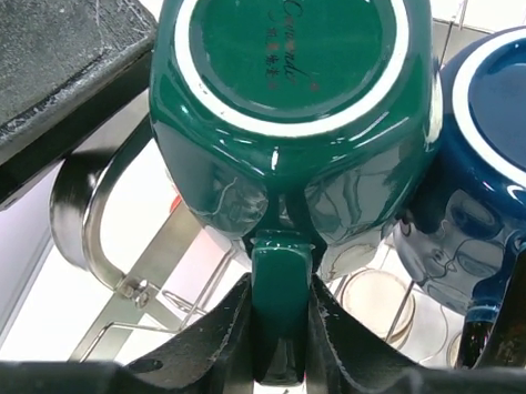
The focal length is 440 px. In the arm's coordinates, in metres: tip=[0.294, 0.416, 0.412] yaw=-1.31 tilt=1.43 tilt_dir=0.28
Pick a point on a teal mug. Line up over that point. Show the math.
Teal mug: at (296, 91)
Where the gripper would land: (279, 281)
Gap right in the image ≈ 0.014 m
Gap up in the image ≈ 0.014 m
Image right, in the arm's axes = (cos(yaw), sin(yaw)) = (cos(-1.31), sin(-1.31)) = (0.258, -0.966)
Image up, in the arm's axes = (-sin(yaw), cos(yaw)) = (0.966, 0.258)
Move = gap right × image right + gap up × image up = 0.014 × (0.258, -0.966) + 0.014 × (0.966, 0.258) = (0.017, -0.010) m
New position = tip + move = (0.294, 0.416) + (0.017, -0.010) = (0.311, 0.406) m
Distance to move = √(0.017² + (-0.010)²) = 0.01972 m
Lined up already (within 0.02 m)? 0.01972 < 0.02, so yes
